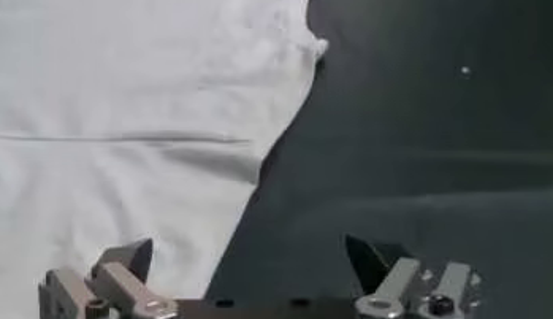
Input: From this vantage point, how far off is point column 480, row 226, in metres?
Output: 0.290 meters, roughly.
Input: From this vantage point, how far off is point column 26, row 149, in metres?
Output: 0.312 meters, roughly.
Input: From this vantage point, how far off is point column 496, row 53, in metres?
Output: 0.433 meters, roughly.
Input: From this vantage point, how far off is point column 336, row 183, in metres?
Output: 0.309 meters, roughly.
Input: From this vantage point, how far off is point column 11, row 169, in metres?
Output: 0.298 meters, roughly.
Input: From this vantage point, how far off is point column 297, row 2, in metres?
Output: 0.488 meters, roughly.
